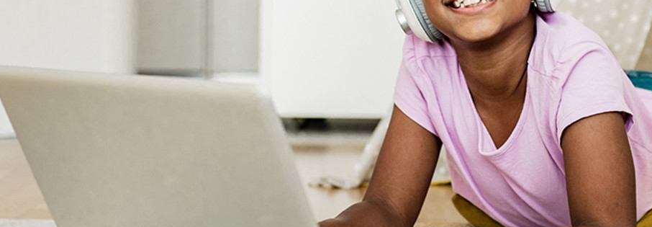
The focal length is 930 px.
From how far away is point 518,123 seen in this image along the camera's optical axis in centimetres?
99

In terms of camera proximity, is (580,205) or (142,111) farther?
(580,205)

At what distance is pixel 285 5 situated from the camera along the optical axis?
253 centimetres

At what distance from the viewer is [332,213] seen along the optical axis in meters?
1.42

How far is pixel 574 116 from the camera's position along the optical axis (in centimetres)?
87

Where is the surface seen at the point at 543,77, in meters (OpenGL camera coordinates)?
(0.22, 0.04, -0.94)

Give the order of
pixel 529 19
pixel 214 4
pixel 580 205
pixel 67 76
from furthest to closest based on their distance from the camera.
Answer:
pixel 214 4 → pixel 529 19 → pixel 580 205 → pixel 67 76

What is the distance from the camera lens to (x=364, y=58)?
2.51 metres

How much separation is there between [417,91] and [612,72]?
0.80 feet

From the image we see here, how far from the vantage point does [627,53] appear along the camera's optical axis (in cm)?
172

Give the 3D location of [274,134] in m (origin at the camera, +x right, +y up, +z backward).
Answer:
(-0.03, -0.01, -0.57)

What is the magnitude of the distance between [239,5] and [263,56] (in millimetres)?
1174

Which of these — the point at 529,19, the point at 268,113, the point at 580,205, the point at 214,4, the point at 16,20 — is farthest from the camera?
the point at 214,4

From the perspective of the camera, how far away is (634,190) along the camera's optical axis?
0.85 m

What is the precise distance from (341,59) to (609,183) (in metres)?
1.71

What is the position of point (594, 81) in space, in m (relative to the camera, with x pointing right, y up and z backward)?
(0.26, 0.03, -0.89)

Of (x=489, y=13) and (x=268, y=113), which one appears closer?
(x=268, y=113)

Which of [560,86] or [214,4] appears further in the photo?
[214,4]

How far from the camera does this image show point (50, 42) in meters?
2.61

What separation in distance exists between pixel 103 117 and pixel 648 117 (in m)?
0.65

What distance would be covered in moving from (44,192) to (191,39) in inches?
116

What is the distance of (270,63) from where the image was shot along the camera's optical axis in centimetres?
255

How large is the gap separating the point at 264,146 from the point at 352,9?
1944mm
